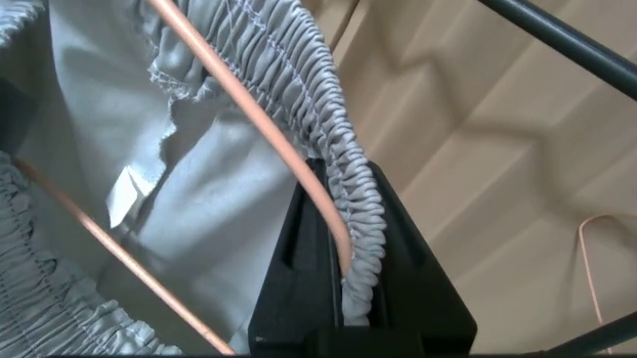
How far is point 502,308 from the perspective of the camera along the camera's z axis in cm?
63.0

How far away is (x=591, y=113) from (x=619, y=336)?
0.980ft

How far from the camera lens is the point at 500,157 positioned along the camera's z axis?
0.561 m

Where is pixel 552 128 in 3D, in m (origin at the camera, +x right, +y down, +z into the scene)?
(0.358, -0.077, 0.505)

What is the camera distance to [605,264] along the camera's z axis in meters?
0.513

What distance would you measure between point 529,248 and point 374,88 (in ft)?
1.309

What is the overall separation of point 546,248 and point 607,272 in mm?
85

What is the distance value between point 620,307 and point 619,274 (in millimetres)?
61

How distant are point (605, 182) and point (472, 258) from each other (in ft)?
0.811

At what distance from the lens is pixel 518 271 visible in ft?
1.944

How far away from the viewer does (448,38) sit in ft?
1.741

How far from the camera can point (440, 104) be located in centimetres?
57.1

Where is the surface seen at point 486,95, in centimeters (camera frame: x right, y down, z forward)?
(26.3, -13.0, 51.8)

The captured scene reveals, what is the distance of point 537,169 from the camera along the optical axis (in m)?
0.541

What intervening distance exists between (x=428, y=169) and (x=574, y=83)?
9.90 inches

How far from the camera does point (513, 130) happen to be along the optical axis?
53.3cm

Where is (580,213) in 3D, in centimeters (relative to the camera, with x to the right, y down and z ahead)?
(41.0, 5.4, 51.7)

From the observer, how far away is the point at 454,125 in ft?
1.874
